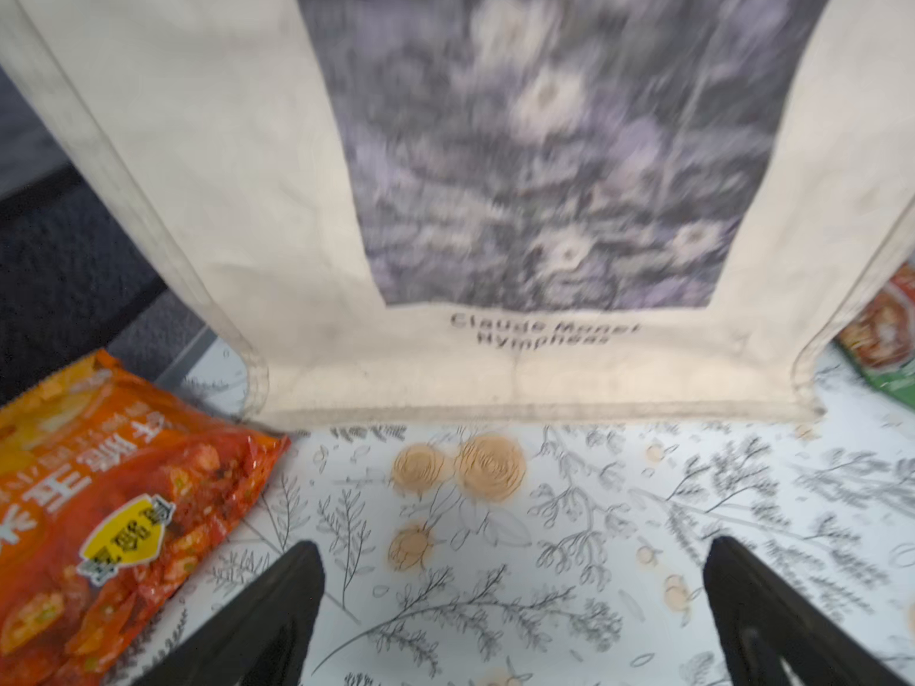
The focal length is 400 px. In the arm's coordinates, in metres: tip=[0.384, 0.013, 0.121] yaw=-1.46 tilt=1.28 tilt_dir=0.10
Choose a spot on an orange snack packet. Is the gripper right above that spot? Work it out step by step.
Orange snack packet: at (98, 486)
Where the gripper would land: (504, 651)
Offset right in the image ≈ -0.177 m
Offset up in the image ≈ 0.047 m
Image right, in the arm's axes = (cos(yaw), sin(yaw)) = (cos(-1.46), sin(-1.46)) = (0.111, -0.994)
Image up, in the arm's axes = (-sin(yaw), cos(yaw)) = (0.994, 0.111)
Move = offset right × image right + offset up × image up = -0.177 × (0.111, -0.994) + 0.047 × (0.994, 0.111) = (0.027, 0.181) m
Target = tip + move = (0.384, 0.013) + (0.027, 0.181) = (0.411, 0.194) m
Distance to move = √(0.027² + 0.181²) = 0.183 m
Lined up (within 0.02 m)? 0.183 ≥ 0.02, so no
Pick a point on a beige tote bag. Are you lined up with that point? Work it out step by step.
Beige tote bag: at (517, 199)
Where the gripper would land: (504, 651)
Offset right in the image ≈ 0.003 m
Offset up in the image ≈ 0.109 m
Image right, in the arm's axes = (cos(yaw), sin(yaw)) = (cos(-1.46), sin(-1.46)) = (0.111, -0.994)
Image up, in the arm's axes = (-sin(yaw), cos(yaw)) = (0.994, 0.111)
Move = offset right × image right + offset up × image up = 0.003 × (0.111, -0.994) + 0.109 × (0.994, 0.111) = (0.109, 0.009) m
Target = tip + move = (0.384, 0.013) + (0.109, 0.009) = (0.493, 0.022) m
Distance to move = √(0.109² + 0.009²) = 0.109 m
Lined up (within 0.02 m)? 0.109 ≥ 0.02, so no
